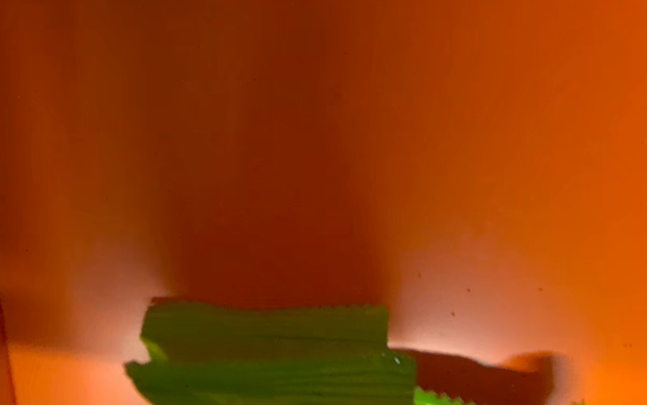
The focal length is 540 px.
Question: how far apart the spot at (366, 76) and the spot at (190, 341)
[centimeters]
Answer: 6.5 cm

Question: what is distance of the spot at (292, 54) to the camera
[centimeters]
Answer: 11.1 cm

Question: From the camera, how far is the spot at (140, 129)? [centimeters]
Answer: 11.3 cm

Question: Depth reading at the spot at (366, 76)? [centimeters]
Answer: 11.3 cm

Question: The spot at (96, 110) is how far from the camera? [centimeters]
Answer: 11.1 cm

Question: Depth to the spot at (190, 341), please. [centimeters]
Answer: 11.4 cm

